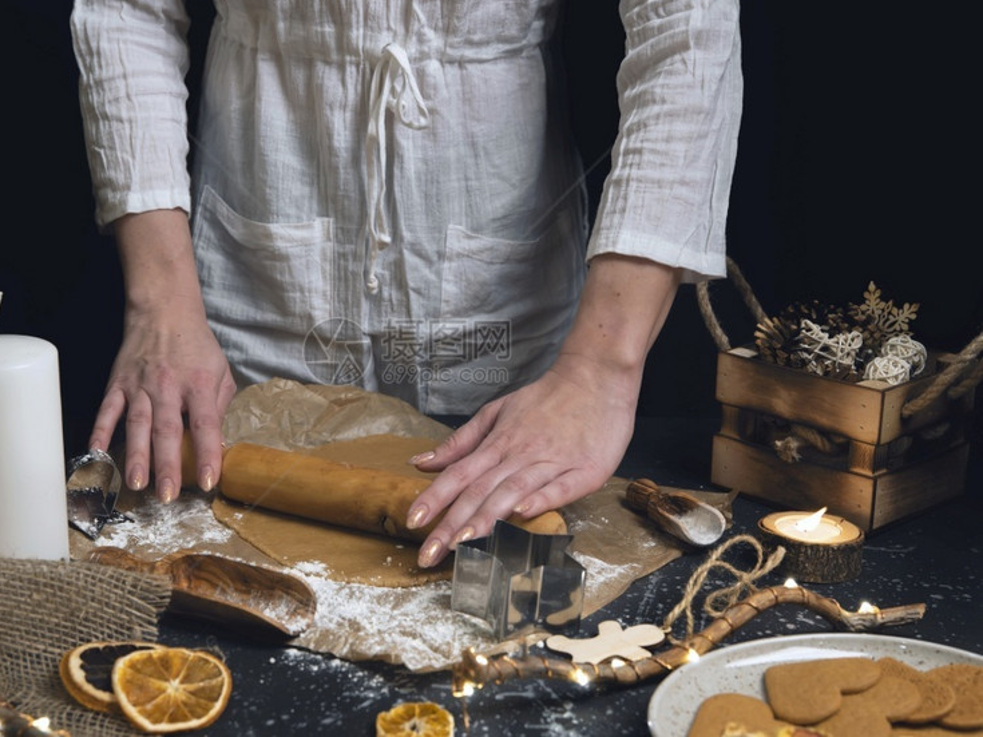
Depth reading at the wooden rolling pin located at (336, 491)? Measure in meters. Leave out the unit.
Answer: 1.35
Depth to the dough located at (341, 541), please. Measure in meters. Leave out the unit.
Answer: 1.35
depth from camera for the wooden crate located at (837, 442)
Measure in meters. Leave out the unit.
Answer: 1.39
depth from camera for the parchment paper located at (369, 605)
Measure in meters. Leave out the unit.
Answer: 1.25
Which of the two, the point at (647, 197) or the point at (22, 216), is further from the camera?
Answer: point at (22, 216)
